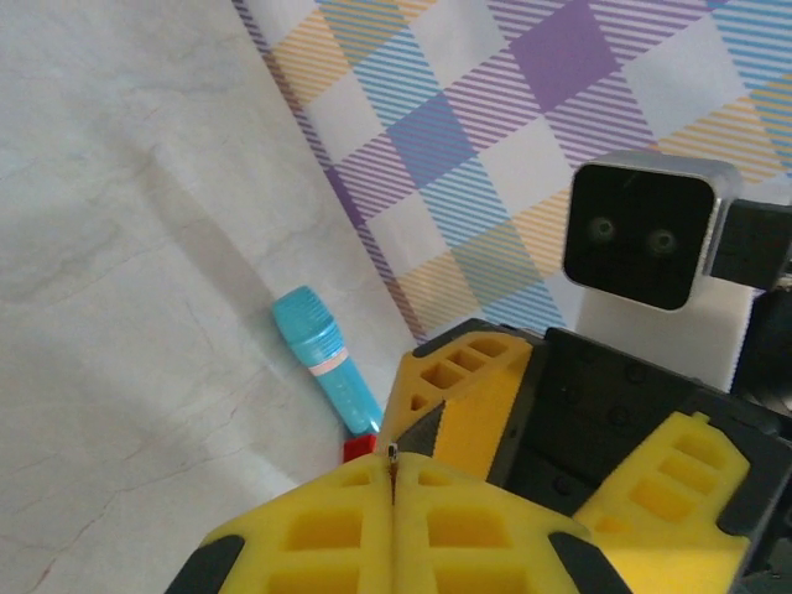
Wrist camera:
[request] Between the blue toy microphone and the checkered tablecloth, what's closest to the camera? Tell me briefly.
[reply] That's the blue toy microphone.
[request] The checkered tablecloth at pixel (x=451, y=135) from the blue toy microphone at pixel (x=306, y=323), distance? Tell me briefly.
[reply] 335 mm
